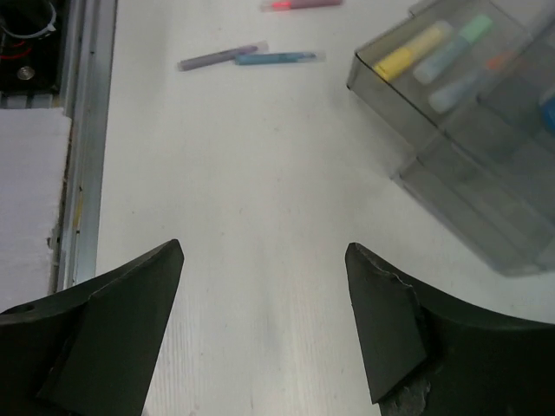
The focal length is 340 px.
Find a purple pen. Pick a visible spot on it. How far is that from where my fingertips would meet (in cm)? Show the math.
Where the fingertips would meet: at (263, 251), depth ≈ 14.9 cm
Purple pen: at (226, 55), depth ≈ 43.5 cm
Forward = object depth − fingertip depth = 43.5 − 14.9 = 28.6 cm
Right of the fingertips ≈ -5.9 cm
Down from the fingertips ≈ -21.9 cm
Total distance = √(forward² + right² + down²) = √(28.6² + (-5.9)² + (-21.9)²) = 36.5 cm
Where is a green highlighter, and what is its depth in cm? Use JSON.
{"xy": [482, 21], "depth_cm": 44.0}
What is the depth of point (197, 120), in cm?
41.3
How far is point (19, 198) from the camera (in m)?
0.37
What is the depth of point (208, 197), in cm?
38.4
